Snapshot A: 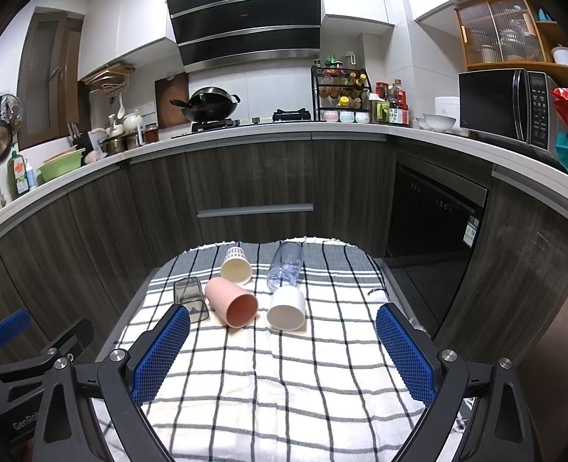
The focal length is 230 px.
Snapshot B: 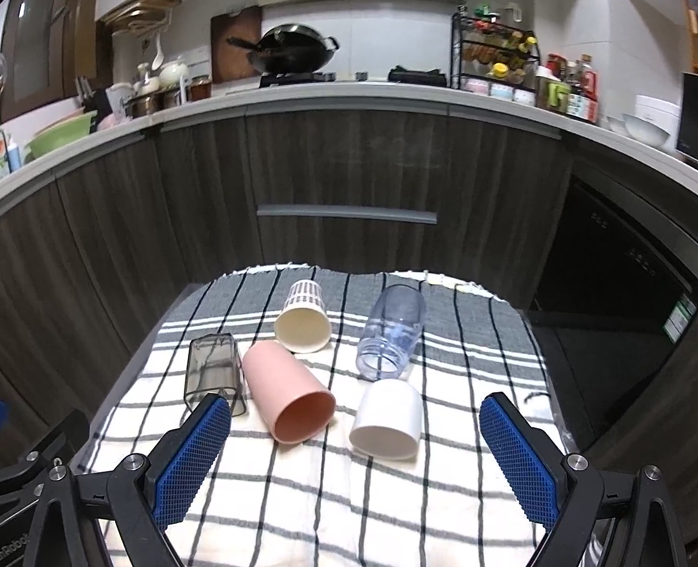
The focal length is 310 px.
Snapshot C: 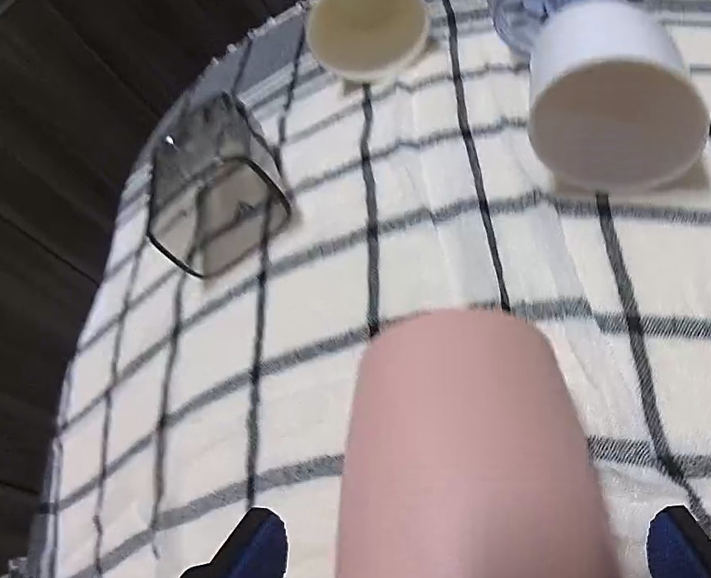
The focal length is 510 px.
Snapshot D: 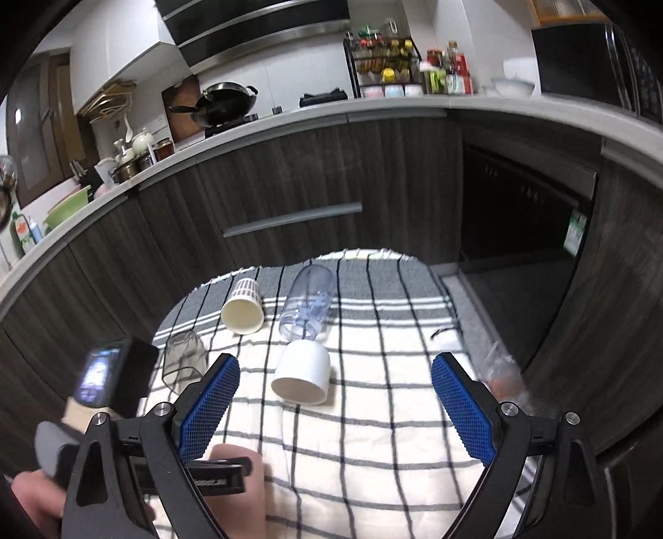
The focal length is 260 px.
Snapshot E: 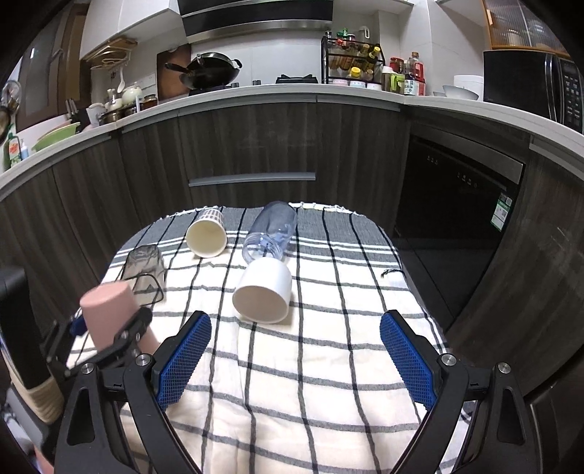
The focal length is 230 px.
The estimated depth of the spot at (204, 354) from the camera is 23.1cm.
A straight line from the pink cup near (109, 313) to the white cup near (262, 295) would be 16.4cm long.
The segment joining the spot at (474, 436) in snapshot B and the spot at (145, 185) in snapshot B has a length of 116.4cm.
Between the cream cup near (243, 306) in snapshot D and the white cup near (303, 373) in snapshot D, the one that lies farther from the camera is the cream cup.
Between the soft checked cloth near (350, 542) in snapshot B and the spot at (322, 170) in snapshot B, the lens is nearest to the soft checked cloth near (350, 542) in snapshot B.
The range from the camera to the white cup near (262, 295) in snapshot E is 24.7cm.
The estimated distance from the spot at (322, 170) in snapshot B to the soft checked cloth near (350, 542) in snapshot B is 91.2cm.
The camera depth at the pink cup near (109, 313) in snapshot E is 13.6cm.
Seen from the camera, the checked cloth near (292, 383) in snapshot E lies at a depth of 20.8cm.
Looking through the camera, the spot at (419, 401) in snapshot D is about 27.4cm away.
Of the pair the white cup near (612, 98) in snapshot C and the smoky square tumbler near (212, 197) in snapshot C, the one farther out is the smoky square tumbler.
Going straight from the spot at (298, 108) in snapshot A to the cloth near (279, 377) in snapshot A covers 153.4cm.
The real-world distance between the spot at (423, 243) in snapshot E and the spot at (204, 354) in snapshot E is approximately 82.9cm.
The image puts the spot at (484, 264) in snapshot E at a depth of 43.2cm.
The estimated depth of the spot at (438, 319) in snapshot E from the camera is 64.6cm.
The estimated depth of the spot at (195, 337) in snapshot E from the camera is 9.1cm.
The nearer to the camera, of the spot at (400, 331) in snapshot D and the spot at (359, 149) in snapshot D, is the spot at (400, 331) in snapshot D.
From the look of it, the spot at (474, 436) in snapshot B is 29.7cm from the camera.
